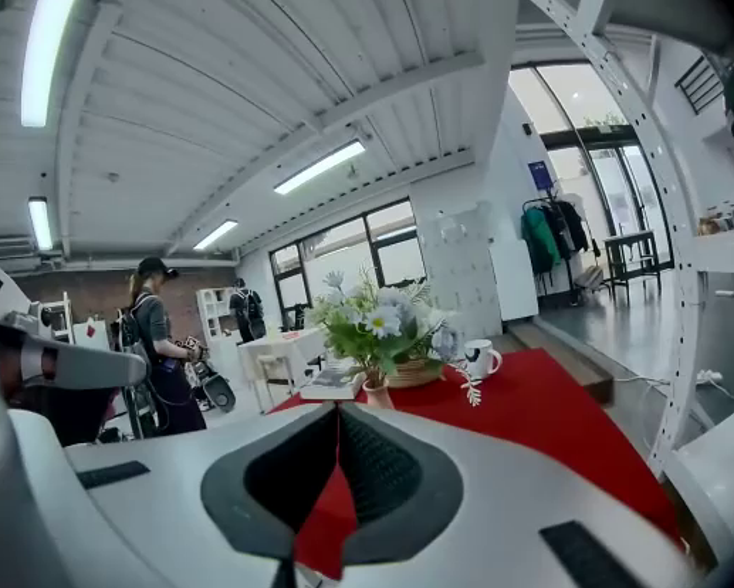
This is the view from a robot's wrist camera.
Between the vase seen at (375, 392) and point (379, 145), the distance is 310 cm.
The z-distance from the camera to the vase seen at (375, 392) is 35 cm.
The range from the camera to point (310, 139) is 188 cm.
Between point (315, 389) and point (379, 145), the one that comes first in depth is point (315, 389).
Ranking point (428, 127) and point (472, 293) by depth, the farther comes out as point (472, 293).
